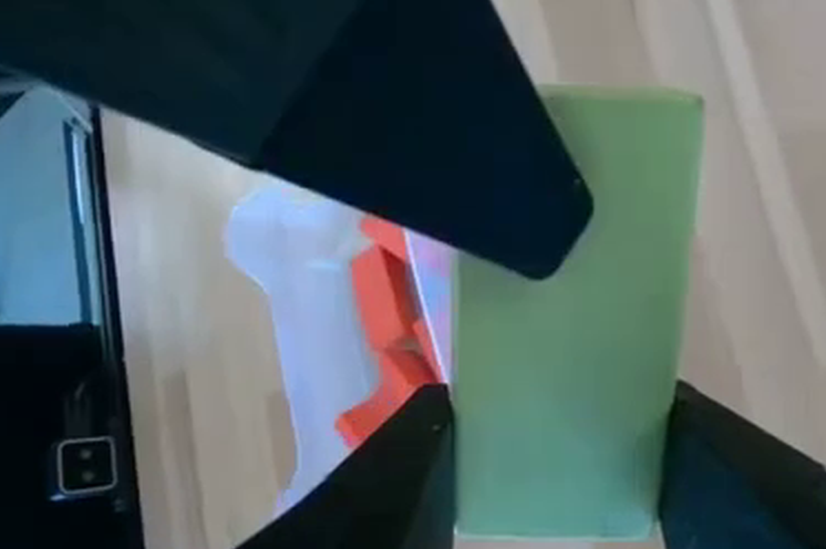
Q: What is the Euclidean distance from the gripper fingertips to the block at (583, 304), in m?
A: Around 0.025 metres.
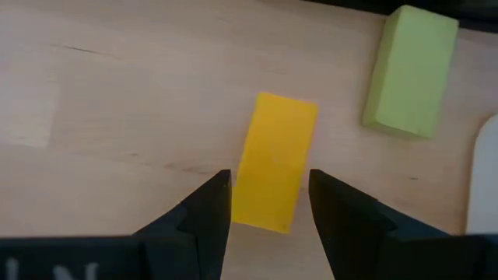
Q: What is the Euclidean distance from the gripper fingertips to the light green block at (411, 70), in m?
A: Around 0.092 metres.
